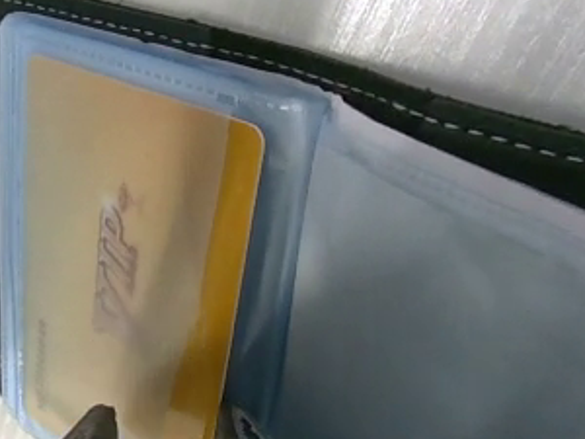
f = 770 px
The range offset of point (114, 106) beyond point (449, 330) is 2.4 cm.
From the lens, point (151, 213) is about 13.5 cm away.
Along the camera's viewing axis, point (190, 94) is 12.5 cm out.
